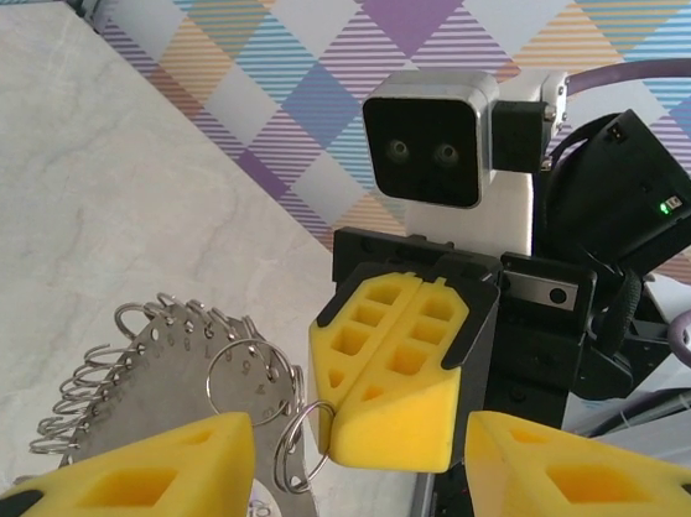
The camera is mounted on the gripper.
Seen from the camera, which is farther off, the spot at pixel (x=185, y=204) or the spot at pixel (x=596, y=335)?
spot at pixel (x=185, y=204)

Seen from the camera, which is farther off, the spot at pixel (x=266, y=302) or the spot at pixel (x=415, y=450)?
spot at pixel (x=266, y=302)

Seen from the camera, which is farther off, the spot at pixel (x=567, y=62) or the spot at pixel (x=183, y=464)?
spot at pixel (x=567, y=62)

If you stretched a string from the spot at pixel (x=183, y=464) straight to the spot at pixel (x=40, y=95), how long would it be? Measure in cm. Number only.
57

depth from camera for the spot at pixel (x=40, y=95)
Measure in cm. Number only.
52

